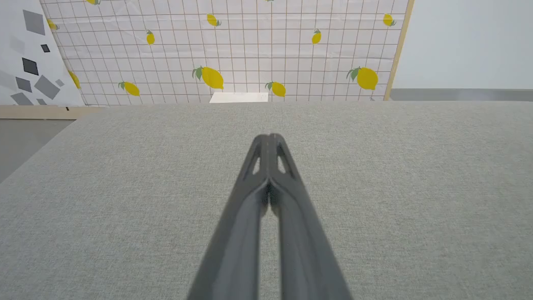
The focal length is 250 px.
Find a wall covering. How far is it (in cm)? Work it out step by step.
Position in the image: (182, 25)
Opposite edges: (52, 30), (402, 23)
Size in pixels = sqrt((402 - 52)^2 + (30 - 23)^2) = 350 px
Physical size: about 122.1 cm
Depth = focal length * physical size / size in pixels = 250 * 122.1 / 350 = 87.2 cm
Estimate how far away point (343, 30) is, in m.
0.839
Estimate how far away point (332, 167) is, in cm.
29.4
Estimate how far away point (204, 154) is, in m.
0.322
